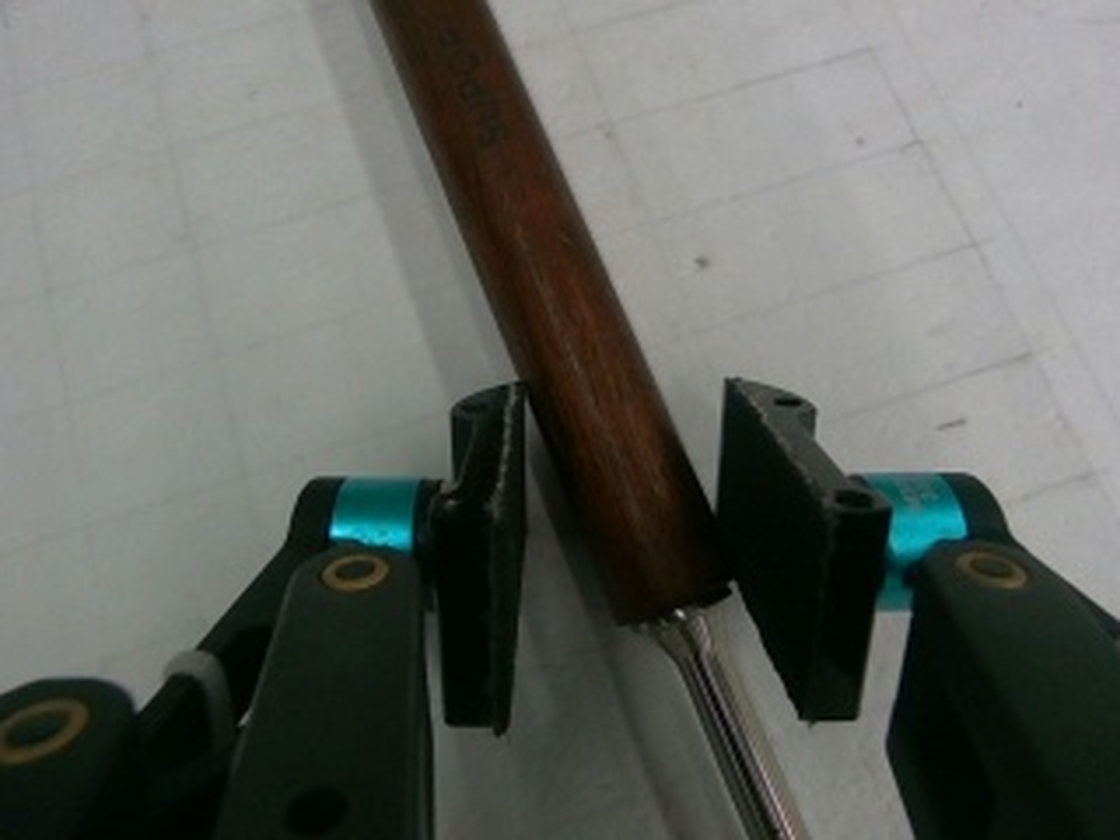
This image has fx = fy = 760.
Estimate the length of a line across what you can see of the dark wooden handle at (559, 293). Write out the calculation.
True span ≈ 1.4 cm
Edge pixels: (499, 318), (603, 276)
Apparent span = sqrt((603 - 499)^2 + (318 - 276)^2) = 112 px
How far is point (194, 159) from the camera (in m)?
0.13
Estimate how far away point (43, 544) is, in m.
0.11
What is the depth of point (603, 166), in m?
0.13
